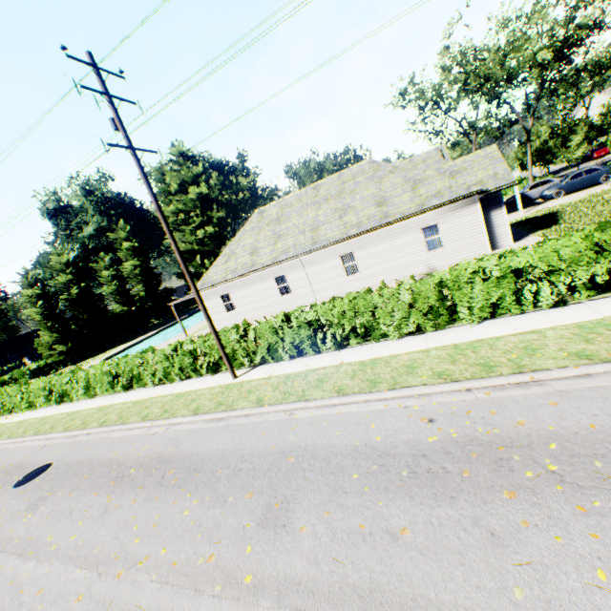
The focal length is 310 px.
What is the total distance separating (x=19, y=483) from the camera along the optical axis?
33.8ft

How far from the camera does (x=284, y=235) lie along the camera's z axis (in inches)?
864

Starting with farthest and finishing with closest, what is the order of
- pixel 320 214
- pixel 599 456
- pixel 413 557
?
pixel 320 214 > pixel 599 456 > pixel 413 557

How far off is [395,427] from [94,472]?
29.7ft

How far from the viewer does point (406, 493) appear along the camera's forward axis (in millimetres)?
4797

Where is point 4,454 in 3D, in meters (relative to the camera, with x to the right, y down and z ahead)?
(-13.62, 6.76, 13.81)

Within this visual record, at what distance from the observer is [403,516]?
14.6ft

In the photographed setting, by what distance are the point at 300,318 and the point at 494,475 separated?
7.66 meters

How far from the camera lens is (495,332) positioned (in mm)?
8289

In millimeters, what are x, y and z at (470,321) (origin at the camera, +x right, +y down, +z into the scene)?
(4898, 468, 9086)

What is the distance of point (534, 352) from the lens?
6.84 m

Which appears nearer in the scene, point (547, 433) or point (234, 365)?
point (547, 433)

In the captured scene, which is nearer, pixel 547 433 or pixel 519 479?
pixel 519 479

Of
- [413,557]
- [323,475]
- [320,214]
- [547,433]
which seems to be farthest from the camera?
[320,214]

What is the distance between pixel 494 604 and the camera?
10.5 feet

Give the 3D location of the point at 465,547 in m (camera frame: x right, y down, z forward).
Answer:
(1.99, 3.01, 3.80)

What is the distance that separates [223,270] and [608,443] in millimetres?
22343

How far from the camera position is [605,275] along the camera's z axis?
780cm

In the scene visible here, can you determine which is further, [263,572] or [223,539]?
[223,539]

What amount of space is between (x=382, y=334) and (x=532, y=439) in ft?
18.8

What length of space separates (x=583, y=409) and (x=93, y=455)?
43.7 ft

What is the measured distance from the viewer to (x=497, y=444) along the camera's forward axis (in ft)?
16.6

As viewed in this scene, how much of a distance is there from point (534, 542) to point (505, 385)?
3.33 meters
